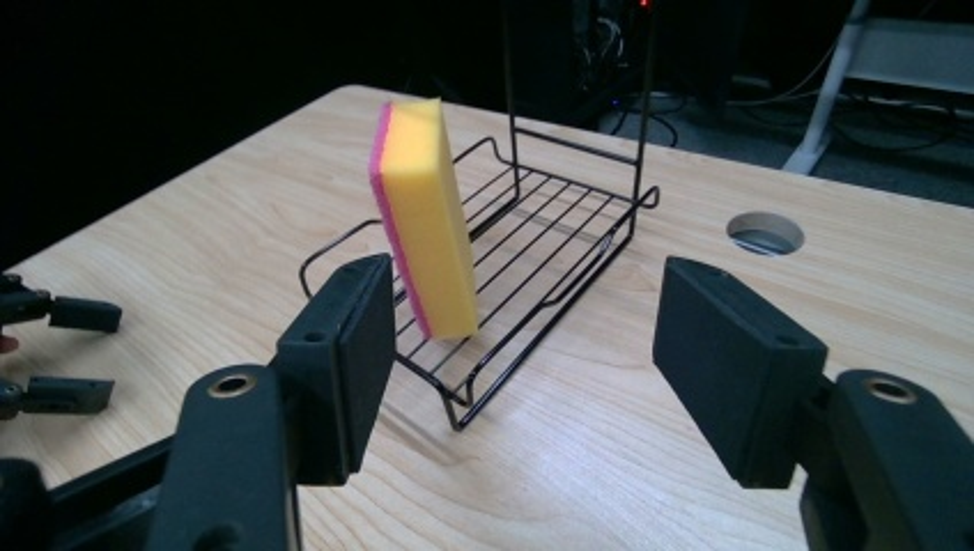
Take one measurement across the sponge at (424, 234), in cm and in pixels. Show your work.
True size ≈ 12.4 cm
Edges: (397, 102), (446, 338)
Apparent size = √((446 − 397)² + (338 − 102)²) = 241 px
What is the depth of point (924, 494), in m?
0.049
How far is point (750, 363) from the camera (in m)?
0.072
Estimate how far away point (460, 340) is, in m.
0.321
